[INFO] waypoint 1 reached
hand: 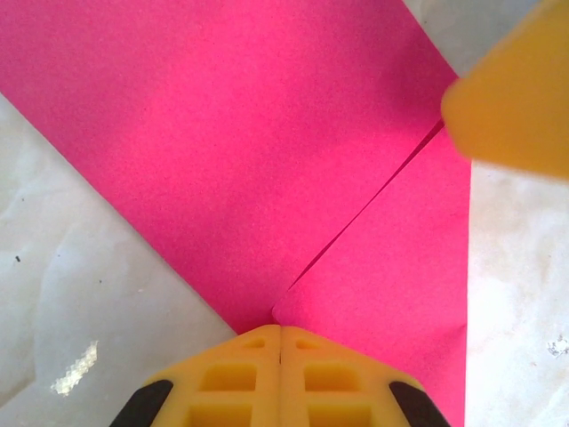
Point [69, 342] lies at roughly 9 centimetres from the camera.
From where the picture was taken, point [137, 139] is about 9 centimetres away.
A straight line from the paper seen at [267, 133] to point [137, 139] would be 3 centimetres long.
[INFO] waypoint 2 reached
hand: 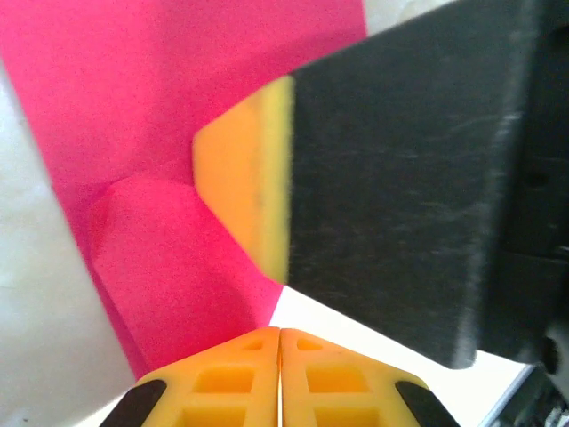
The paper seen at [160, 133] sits 8 centimetres from the camera.
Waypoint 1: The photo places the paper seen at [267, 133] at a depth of 9 centimetres.
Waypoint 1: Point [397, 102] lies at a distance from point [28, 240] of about 10 centimetres.
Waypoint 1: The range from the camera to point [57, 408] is 9 centimetres.
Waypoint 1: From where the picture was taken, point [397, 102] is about 10 centimetres away.
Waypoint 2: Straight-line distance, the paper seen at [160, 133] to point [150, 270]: 3 centimetres.
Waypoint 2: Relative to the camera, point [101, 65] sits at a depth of 7 centimetres.
